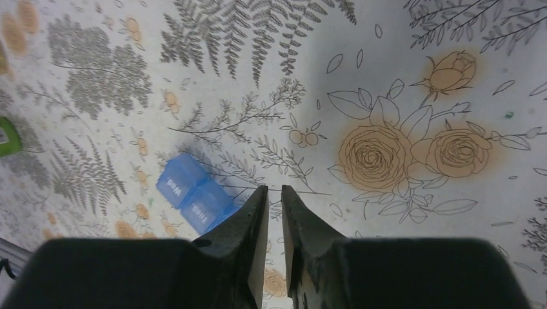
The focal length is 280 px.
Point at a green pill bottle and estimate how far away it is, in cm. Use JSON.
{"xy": [10, 141], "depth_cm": 34.8}
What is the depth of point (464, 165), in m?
0.140
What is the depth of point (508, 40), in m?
0.116
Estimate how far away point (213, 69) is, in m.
0.187
